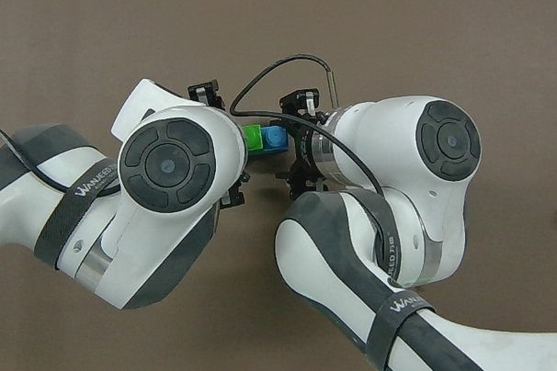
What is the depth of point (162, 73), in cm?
87.2
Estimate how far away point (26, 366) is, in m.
0.813
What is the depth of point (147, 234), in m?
0.473
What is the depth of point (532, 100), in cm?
86.5
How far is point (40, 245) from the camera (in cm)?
49.5
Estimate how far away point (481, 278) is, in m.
0.838
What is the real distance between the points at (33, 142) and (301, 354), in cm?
48.5
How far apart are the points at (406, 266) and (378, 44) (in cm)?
40.6
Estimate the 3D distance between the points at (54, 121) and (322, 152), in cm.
41.2
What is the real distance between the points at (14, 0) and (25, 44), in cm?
6.5
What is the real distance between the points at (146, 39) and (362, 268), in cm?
52.3
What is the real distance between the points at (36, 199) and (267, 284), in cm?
41.5
